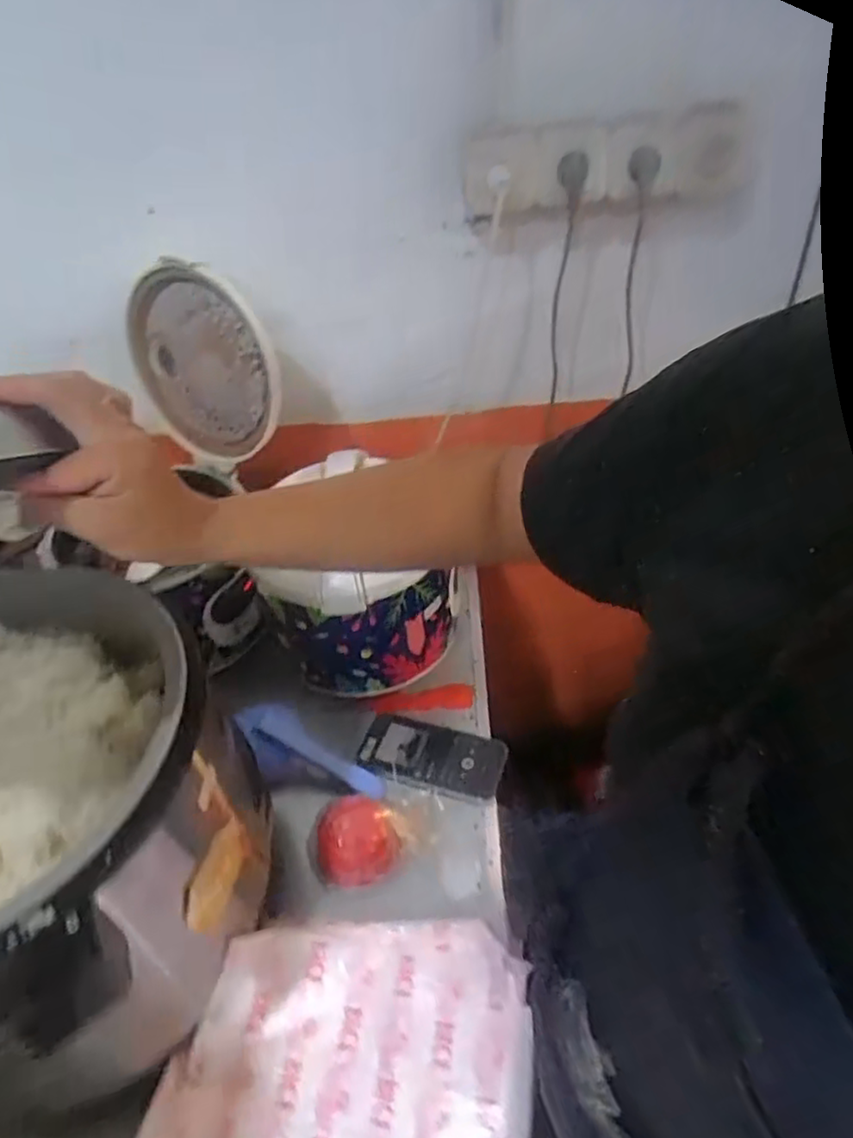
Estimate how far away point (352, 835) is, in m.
0.709
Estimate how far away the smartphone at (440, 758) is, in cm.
81.8
